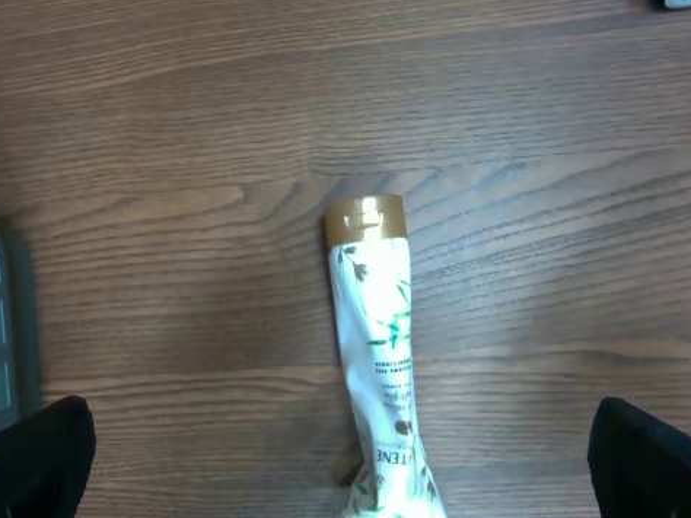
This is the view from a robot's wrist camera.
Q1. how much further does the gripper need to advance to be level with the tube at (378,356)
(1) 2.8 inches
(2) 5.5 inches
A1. (2) 5.5 inches

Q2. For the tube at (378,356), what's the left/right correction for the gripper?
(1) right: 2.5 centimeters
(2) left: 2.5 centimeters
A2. (1) right: 2.5 centimeters

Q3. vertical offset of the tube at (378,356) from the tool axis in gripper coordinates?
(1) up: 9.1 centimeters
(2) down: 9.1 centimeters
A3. (2) down: 9.1 centimeters

